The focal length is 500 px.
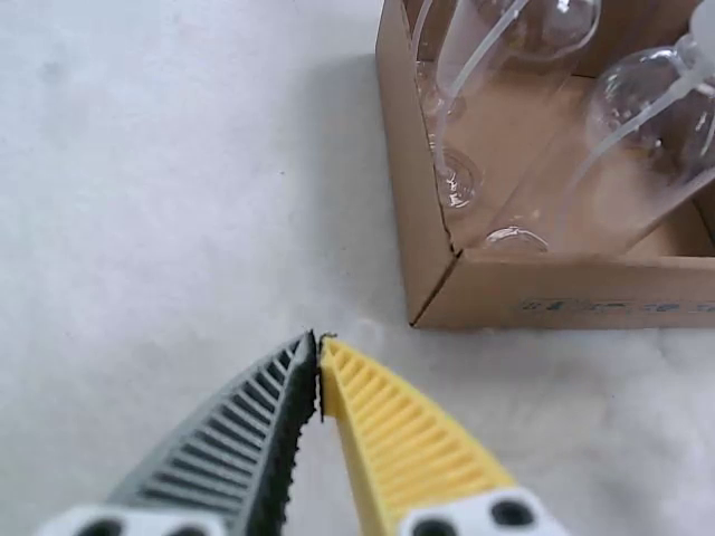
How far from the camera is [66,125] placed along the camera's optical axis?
21.7cm

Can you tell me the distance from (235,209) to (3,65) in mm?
135

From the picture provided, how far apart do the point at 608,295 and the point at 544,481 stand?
66mm

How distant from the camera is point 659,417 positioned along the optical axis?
0.182m

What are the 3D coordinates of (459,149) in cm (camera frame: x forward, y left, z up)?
(24.5, -4.9, 5.8)

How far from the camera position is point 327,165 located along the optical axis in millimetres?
228

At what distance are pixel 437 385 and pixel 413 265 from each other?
0.044 metres

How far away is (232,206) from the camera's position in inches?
8.17

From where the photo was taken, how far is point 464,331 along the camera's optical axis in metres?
0.190

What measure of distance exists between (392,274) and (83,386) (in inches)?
4.51

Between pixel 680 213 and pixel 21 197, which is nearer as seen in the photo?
pixel 21 197

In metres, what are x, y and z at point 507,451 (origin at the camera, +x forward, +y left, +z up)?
(0.167, -0.049, -0.060)

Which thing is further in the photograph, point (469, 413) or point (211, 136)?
point (211, 136)

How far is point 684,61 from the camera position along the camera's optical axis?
0.390 feet

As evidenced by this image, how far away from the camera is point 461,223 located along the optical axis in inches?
8.69

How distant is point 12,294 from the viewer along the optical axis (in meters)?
0.174

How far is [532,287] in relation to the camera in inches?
6.42

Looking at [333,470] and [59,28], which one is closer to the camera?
[333,470]

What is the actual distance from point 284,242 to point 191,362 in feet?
0.193

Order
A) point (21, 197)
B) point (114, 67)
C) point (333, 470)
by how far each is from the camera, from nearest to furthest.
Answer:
point (333, 470) < point (21, 197) < point (114, 67)

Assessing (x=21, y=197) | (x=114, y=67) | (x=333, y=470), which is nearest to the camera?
(x=333, y=470)

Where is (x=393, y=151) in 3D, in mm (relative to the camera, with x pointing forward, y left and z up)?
(222, -16, 52)

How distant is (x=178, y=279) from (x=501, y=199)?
5.68 inches
